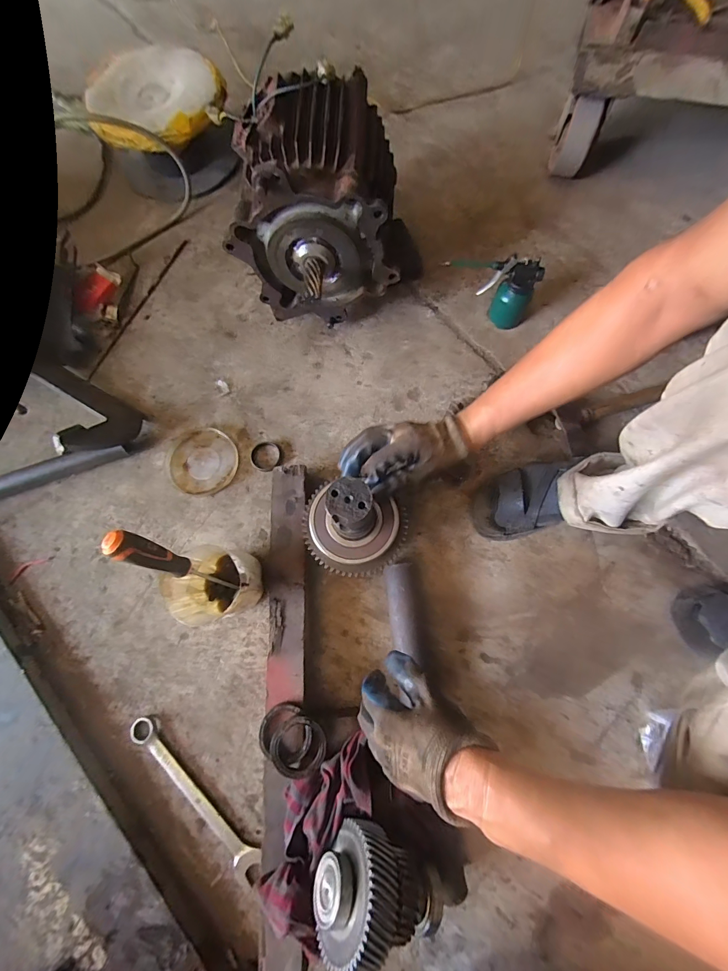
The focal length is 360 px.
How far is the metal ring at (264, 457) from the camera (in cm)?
59.7
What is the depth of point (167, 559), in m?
0.42
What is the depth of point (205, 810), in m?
0.47
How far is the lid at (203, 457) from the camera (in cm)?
60.3
